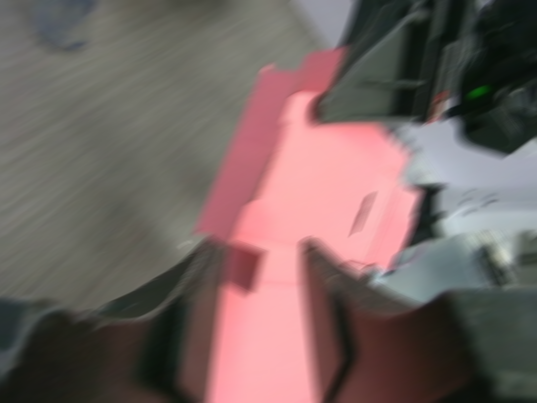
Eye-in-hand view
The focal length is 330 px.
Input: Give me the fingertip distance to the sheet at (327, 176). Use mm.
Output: 79
